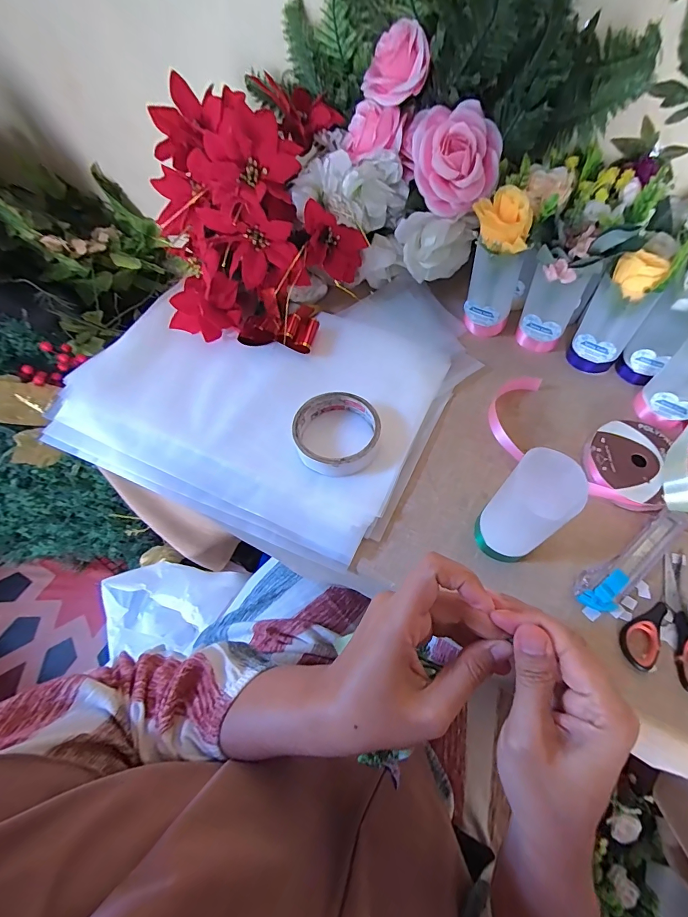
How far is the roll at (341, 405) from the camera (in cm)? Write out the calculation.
Opposite edges: (291, 431), (381, 431)
True size ≈ 9.1 cm
Apparent size = 381 - 291 = 90 px
Focal length ≈ 390 px
Depth = focal length × true size / apparent size = 390 × 9.1 / 90 = 39.4 cm
